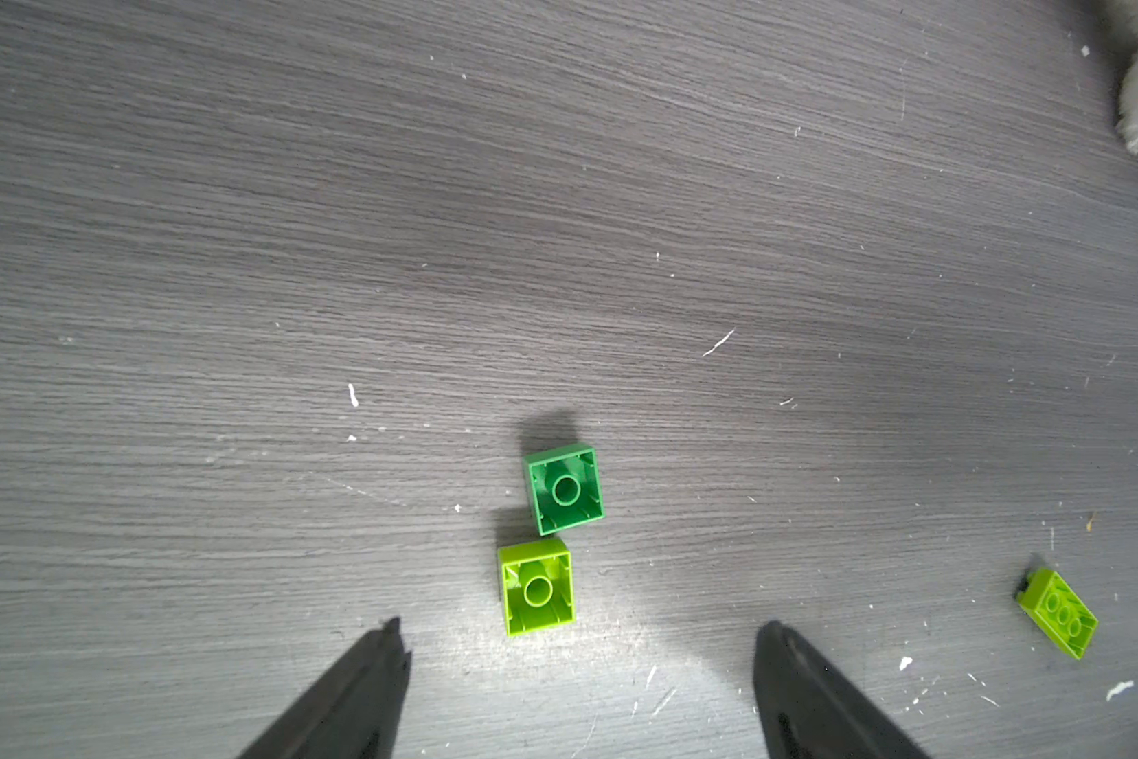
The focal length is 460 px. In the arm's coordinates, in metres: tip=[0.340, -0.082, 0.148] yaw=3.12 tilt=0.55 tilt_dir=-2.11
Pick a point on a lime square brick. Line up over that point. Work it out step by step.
Lime square brick: at (536, 586)
Spot straight below the gripper: (491, 508)
Gap right in the picture ≈ 0.019 m
Gap up in the picture ≈ -0.033 m
Picture right, in the arm's axes = (cos(yaw), sin(yaw)) = (cos(3.12), sin(3.12)) = (-1.000, 0.022)
Picture up, in the arm's axes = (-sin(yaw), cos(yaw)) = (-0.022, -1.000)
Move = gap right × picture right + gap up × picture up = 0.019 × (-1.000, 0.022) + (-0.033) × (-0.022, -1.000) = (-0.018, 0.033) m
Target = tip + move = (0.340, -0.082) + (-0.018, 0.033) = (0.322, -0.049) m
Distance to move = √((-0.018)² + 0.033²) = 0.038 m
Lined up before the move (within 0.02 m)? 0.038 ≥ 0.02, so no
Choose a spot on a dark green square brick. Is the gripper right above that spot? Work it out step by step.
Dark green square brick: at (564, 490)
Spot straight below the gripper: (491, 508)
Gap right in the picture ≈ 0.033 m
Gap up in the picture ≈ 0.009 m
Picture right, in the arm's axes = (cos(yaw), sin(yaw)) = (cos(3.12), sin(3.12)) = (-1.000, 0.022)
Picture up, in the arm's axes = (-sin(yaw), cos(yaw)) = (-0.022, -1.000)
Move = gap right × picture right + gap up × picture up = 0.033 × (-1.000, 0.022) + 0.009 × (-0.022, -1.000) = (-0.033, -0.008) m
Target = tip + move = (0.340, -0.082) + (-0.033, -0.008) = (0.307, -0.090) m
Distance to move = √((-0.033)² + (-0.008)²) = 0.034 m
Lined up (within 0.02 m)? 0.034 ≥ 0.02, so no
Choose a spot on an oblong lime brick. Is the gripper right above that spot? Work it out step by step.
Oblong lime brick: at (1059, 613)
Spot straight below the gripper: (491, 508)
Gap right in the picture ≈ 0.403 m
Gap up in the picture ≈ -0.097 m
Picture right, in the arm's axes = (cos(yaw), sin(yaw)) = (cos(3.12), sin(3.12)) = (-1.000, 0.022)
Picture up, in the arm's axes = (-sin(yaw), cos(yaw)) = (-0.022, -1.000)
Move = gap right × picture right + gap up × picture up = 0.403 × (-1.000, 0.022) + (-0.097) × (-0.022, -1.000) = (-0.401, 0.106) m
Target = tip + move = (0.340, -0.082) + (-0.401, 0.106) = (-0.061, 0.024) m
Distance to move = √((-0.401)² + 0.106²) = 0.415 m
Lined up (within 0.02 m)? 0.415 ≥ 0.02, so no
